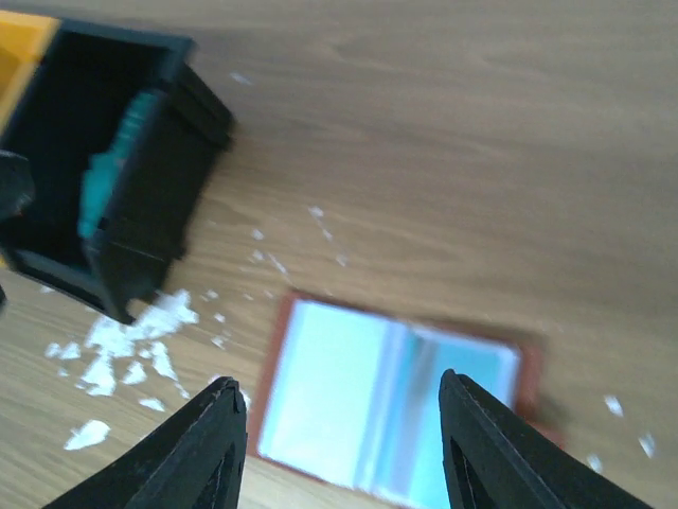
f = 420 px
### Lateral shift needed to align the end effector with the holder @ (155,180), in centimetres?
11.9 left

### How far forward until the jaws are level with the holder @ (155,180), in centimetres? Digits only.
18.7

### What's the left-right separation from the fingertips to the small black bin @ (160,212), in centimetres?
12.1 left

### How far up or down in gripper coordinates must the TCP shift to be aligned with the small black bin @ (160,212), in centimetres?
2.4 down

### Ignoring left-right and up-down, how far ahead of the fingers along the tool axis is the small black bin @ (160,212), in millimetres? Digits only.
190

